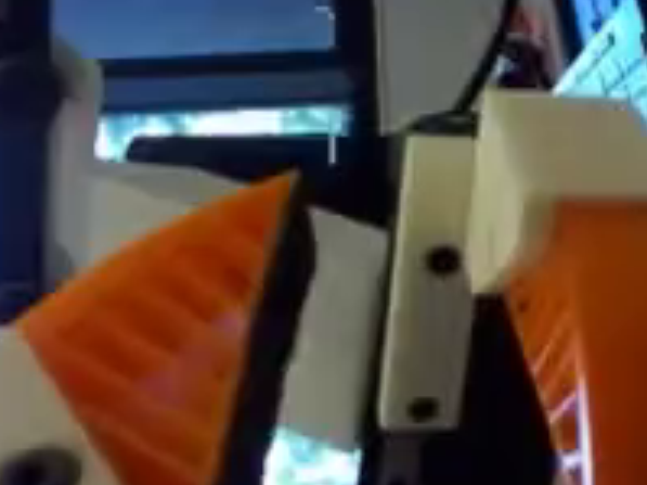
**Question:** What's the distance to the spot at <401, 271> from the camera position (centimeters)? Tell me briefly.
**Answer:** It's roughly 27 cm from the lens.

**Question:** Give me the depth of the spot at <564, 340>. (in centimeters) Tell me briefly.
**Answer:** Looks like 19 cm.

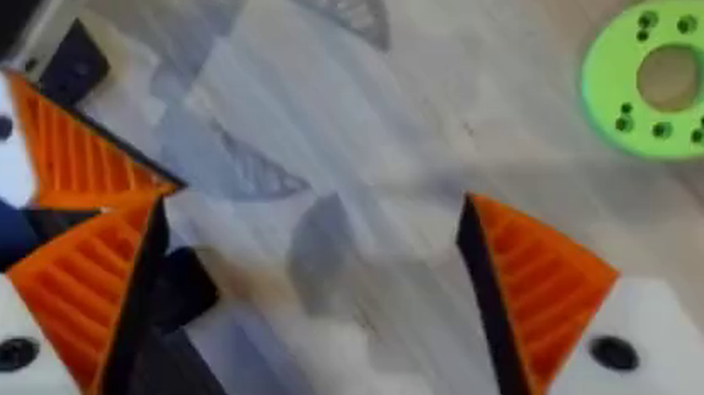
**Question:** What's the distance to the spot at <341, 194> from the camera position (centimeters)? Tell me briefly.
**Answer:** It's roughly 40 cm from the lens.

**Question:** Give me the depth of the spot at <307, 282>. (in centimeters) Tell me briefly.
**Answer:** Looks like 41 cm.

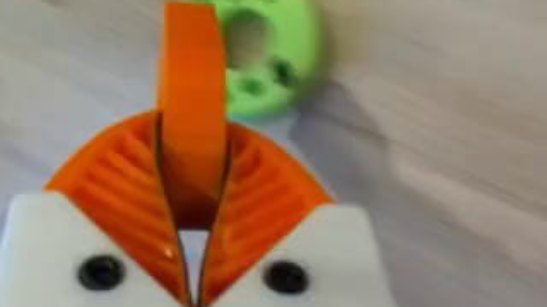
**Question:** What's the distance to the spot at <38, 130> from the camera position (centimeters)? Tell me briefly.
**Answer:** It's roughly 42 cm from the lens.

**Question:** Give me the depth of the spot at <277, 205>. (in centimeters) Tell me briefly.
**Answer:** Looks like 17 cm.

